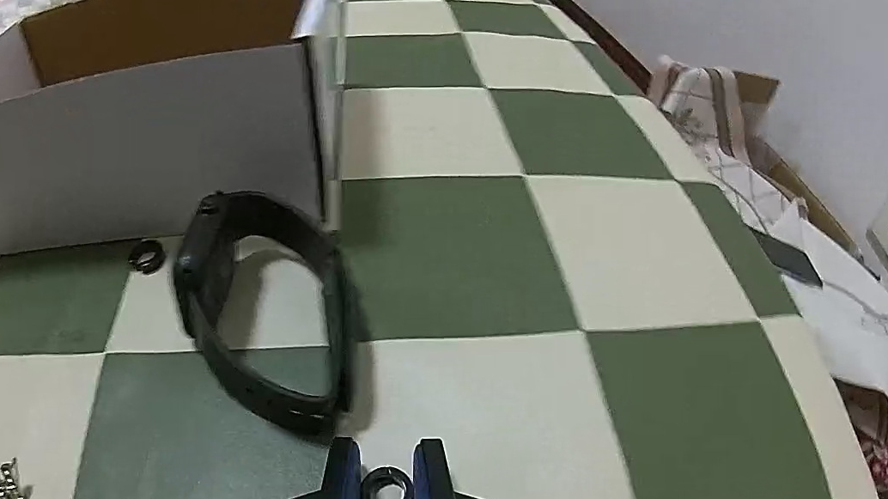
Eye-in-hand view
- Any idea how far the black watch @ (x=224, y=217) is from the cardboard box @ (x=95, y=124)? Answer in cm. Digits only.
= 5.6
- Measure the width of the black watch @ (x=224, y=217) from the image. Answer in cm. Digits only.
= 4.6
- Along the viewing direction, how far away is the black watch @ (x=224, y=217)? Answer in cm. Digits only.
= 14.5
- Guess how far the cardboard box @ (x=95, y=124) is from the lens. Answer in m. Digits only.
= 0.141
